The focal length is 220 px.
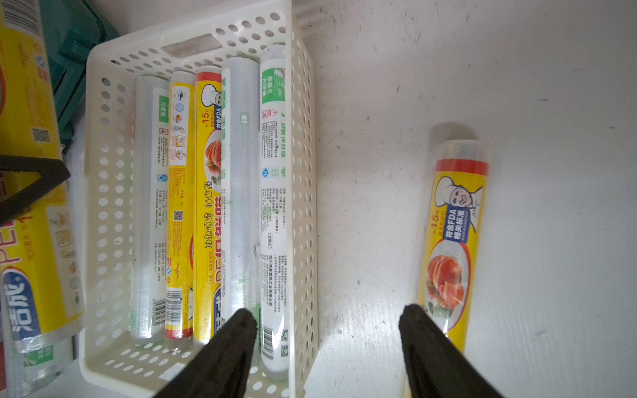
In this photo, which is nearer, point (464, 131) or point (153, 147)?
point (464, 131)

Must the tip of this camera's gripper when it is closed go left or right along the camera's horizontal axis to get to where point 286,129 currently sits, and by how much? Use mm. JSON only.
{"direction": "left", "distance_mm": 28}

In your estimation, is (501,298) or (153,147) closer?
(501,298)

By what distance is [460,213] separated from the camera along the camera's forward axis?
180 millimetres

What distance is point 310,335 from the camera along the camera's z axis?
21.9cm

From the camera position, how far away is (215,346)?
0.248 ft

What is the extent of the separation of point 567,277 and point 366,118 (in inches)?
8.62

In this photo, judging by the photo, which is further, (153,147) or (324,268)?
(153,147)

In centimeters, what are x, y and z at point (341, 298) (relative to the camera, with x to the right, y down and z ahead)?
(2.2, 10.4, 24.2)

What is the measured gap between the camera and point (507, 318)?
0.198m

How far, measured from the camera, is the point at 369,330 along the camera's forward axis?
233 millimetres

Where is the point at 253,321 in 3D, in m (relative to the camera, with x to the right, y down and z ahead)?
(-0.029, 0.051, 0.096)

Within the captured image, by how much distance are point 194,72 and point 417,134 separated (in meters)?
0.273

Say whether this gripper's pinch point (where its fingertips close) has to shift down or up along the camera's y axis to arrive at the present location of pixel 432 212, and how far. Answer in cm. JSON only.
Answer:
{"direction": "up", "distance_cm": 3.7}

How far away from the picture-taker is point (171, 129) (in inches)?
10.66

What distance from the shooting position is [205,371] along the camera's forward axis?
0.068 meters

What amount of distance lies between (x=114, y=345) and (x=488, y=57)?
1.638 feet

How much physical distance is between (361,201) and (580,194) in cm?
18.3

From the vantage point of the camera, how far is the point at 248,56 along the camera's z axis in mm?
249

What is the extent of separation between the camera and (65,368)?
365mm

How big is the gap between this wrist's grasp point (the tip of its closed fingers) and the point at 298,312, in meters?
0.101

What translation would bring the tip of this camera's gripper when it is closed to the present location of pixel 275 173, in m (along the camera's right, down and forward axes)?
(-0.045, -0.071, 0.123)

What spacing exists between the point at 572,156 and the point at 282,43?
0.282 meters

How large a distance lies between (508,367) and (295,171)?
247 millimetres

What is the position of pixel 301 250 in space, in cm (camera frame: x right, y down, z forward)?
(-1.8, 4.6, 20.2)
